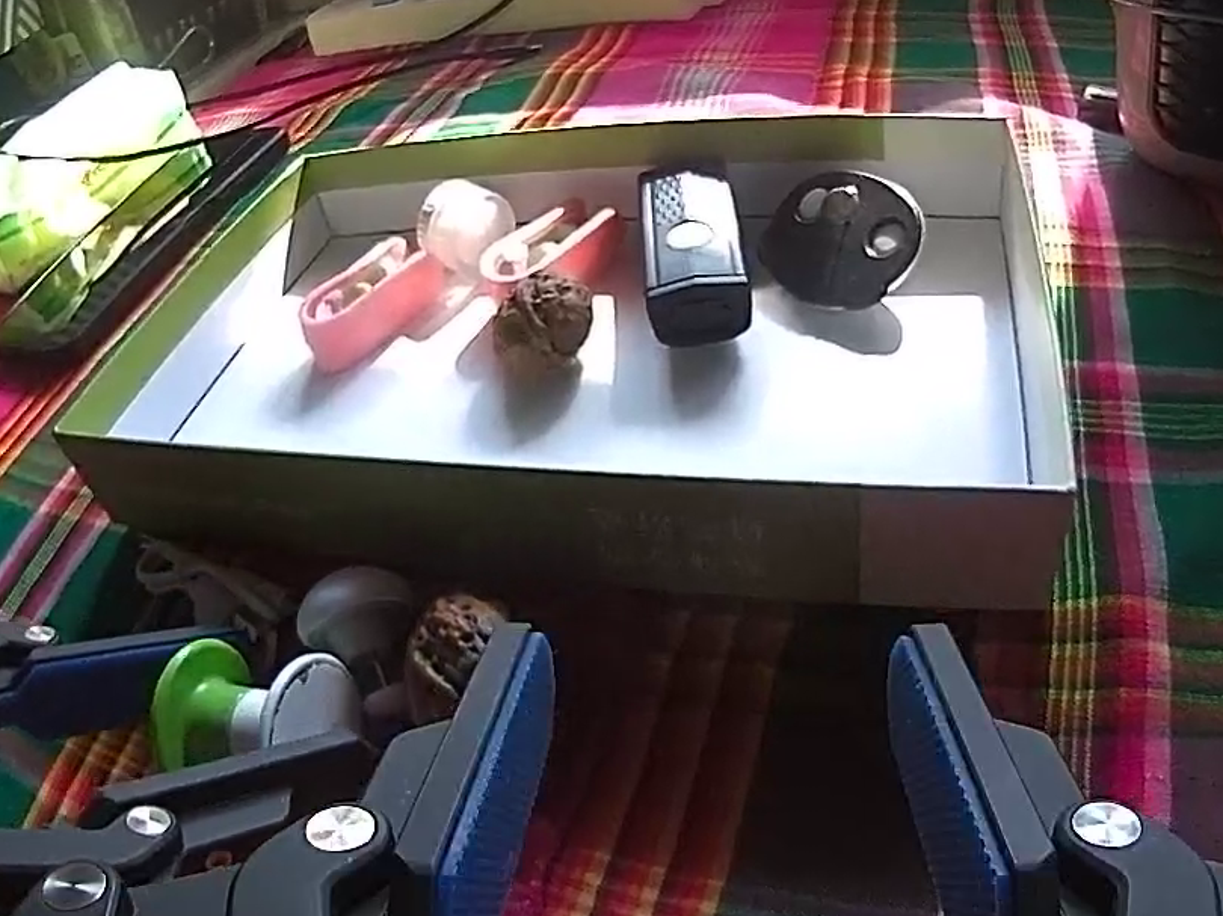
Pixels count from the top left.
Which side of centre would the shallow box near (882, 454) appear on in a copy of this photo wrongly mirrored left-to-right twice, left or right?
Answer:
right
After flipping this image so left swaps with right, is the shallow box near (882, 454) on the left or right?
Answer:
left
